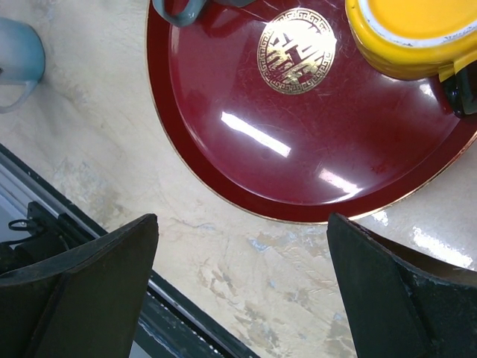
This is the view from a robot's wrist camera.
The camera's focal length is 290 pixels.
Q: Align with the red plate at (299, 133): left or right?
A: Easy: right.
Q: From the tips of the fingers, how far forward along the approach axis is the red plate?
A: It's 0.127 metres.
